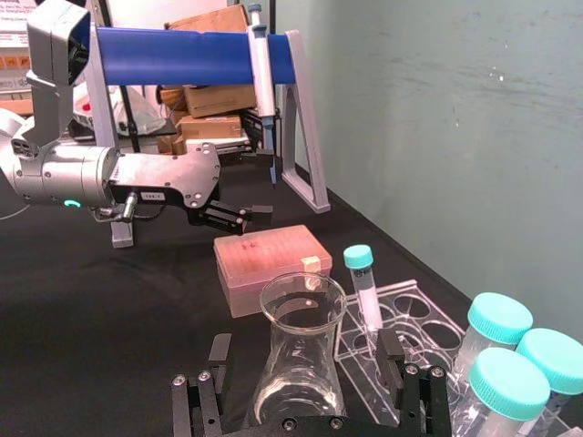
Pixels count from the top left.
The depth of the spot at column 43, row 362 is 32.4 centimeters.
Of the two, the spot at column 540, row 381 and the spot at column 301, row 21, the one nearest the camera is the spot at column 540, row 381.
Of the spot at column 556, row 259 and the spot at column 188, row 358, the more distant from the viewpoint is the spot at column 556, row 259.
